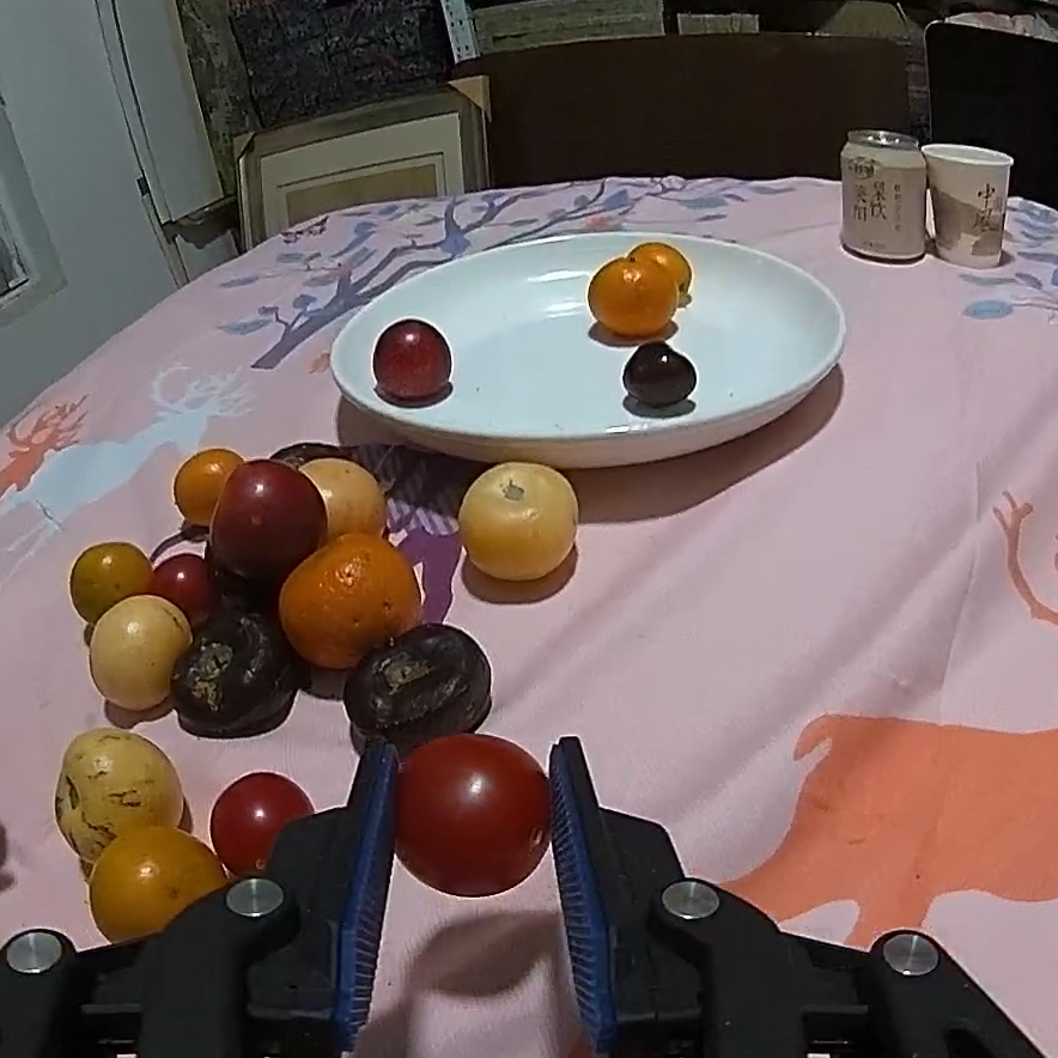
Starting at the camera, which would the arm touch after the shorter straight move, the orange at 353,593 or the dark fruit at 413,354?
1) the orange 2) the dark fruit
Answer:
1) the orange
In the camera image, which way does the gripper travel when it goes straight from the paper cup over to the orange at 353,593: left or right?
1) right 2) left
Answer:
2) left
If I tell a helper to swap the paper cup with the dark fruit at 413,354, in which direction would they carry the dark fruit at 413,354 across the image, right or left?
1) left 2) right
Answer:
2) right
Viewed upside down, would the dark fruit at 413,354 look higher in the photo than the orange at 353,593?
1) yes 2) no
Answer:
2) no
